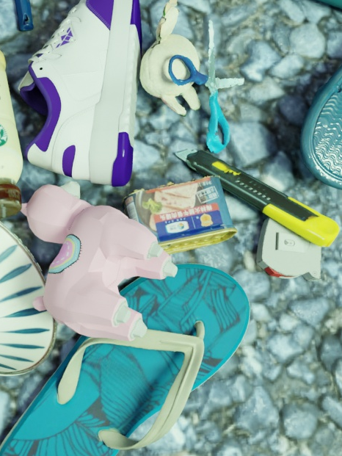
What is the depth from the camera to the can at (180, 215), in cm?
63.9
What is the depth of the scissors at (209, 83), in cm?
65.7
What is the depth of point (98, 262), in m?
0.559
